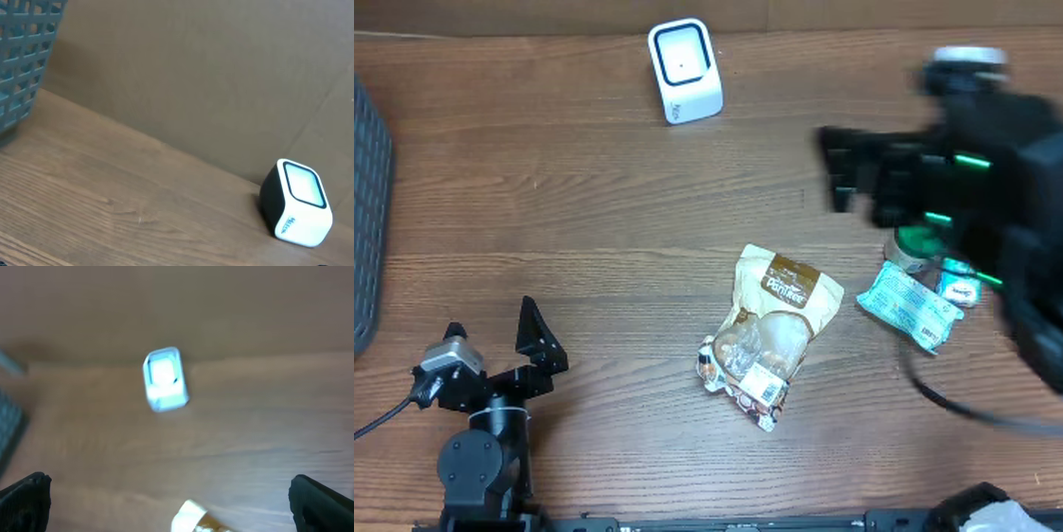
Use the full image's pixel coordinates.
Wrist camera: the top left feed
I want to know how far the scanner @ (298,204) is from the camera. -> 46.7cm
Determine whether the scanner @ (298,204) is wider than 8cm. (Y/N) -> Y
